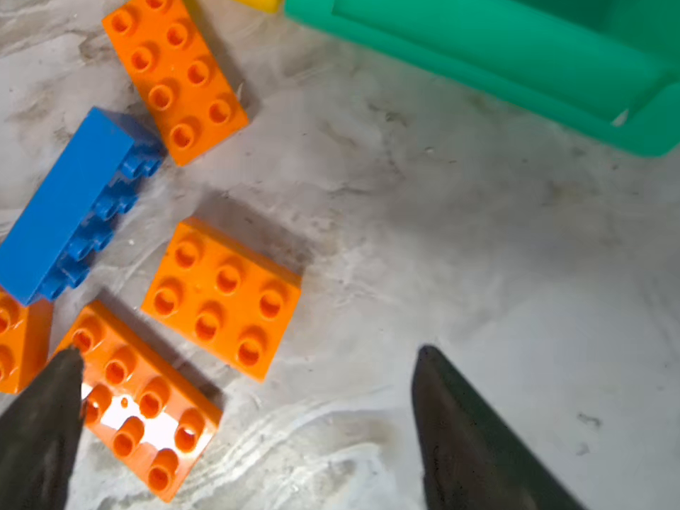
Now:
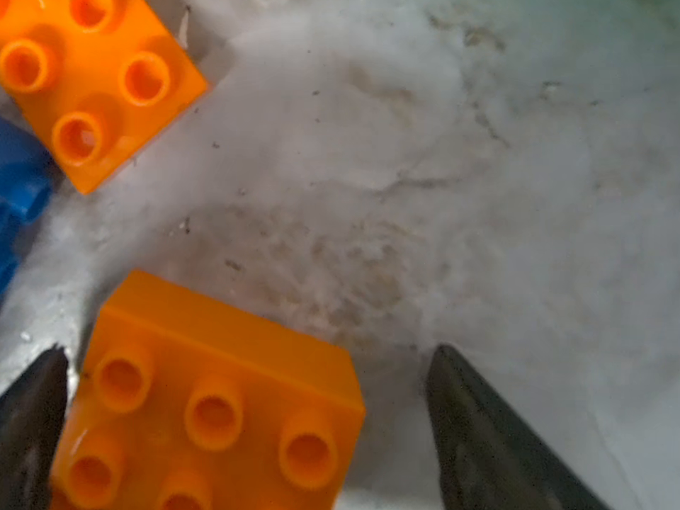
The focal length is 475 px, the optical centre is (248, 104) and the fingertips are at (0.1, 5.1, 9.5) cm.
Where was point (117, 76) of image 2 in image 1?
[205, 109]
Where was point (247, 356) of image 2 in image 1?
[249, 260]
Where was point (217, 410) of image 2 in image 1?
[229, 278]
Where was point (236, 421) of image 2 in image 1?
[237, 284]
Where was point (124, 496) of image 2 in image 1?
[177, 315]
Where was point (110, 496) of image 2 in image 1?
[171, 314]
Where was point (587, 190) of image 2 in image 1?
[444, 208]
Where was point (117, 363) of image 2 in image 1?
[183, 248]
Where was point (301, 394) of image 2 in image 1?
[272, 279]
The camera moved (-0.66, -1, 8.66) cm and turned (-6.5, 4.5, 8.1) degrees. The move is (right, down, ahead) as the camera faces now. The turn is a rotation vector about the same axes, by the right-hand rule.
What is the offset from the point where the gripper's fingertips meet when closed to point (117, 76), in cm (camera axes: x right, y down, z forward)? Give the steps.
Same point in image 1: (205, 109)
Lens distortion: small
Corrected for the turn = (205, 109) rotated by (6.5, -4.5, -8.1) degrees = (164, 64)
Shift in x = 164 - 117 = 47 px
Pixels from centre = 164 - 248 = -84 px
Depth = (focal length · move right - pixels from centre · move ahead) / shift = (475 · (-0.66) - (-84) · 8.66) / 47 = (-313.5 - (-727.44)) / 47 = 413.94 / 47 = 8.8 cm
Right of the camera = (x - centre x) · depth / focal length = (117 - 248) · 8.8 / 475 = -2.4 cm
Down from the camera = (y - centre y) · depth / focal length = (76 - 104) · 8.8 / 475 = -0.5 cm
Offset = (right, down, depth) - fingertips = (-2.4, -0.5, 8.8) - (0.1, 5.1, 9.5) = (-2.5, -5.6, -0.7) cm
Would closing now pinch that exact spot? no
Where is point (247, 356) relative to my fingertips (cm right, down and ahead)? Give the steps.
Same point in image 1: (249, 260)
Lens distortion: small
Corrected for the turn = (249, 260) rotated by (6.5, -4.5, -8.1) degrees = (230, 203)
Shift in y = 203 - 356 = -153 px
Pixels from centre = 203 - 104 = 99 px
Depth = (focal length · move down - pixels from centre · move ahead) / shift = (475 · (-1) - 99 · 8.66) / (-153) = (-475 - 857.34) / (-153) = -1332.34 / (-153) = 8.7 cm
Right of the camera ≈ 0.0 cm
Down from the camera ≈ 4.3 cm
Offset = (right, down, depth) - fingertips = (0.0, 4.3, 8.7) - (0.1, 5.1, 9.5) = (-0.1, -0.8, -0.8) cm
Would closing now pinch that exact spot? maybe
